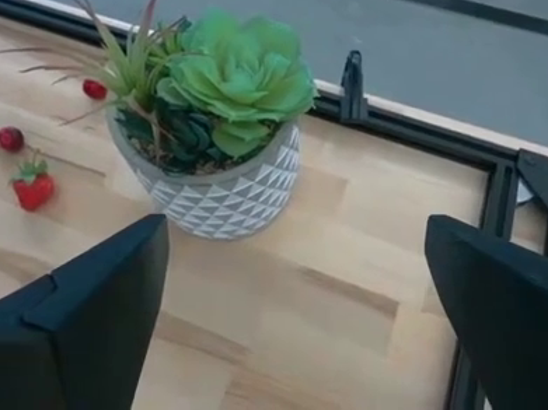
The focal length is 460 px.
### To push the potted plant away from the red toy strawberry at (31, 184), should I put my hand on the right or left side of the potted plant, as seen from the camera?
Left.

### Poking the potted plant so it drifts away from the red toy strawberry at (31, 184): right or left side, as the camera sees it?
Left.

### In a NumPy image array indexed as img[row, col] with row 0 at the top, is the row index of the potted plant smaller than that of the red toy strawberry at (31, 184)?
Yes.

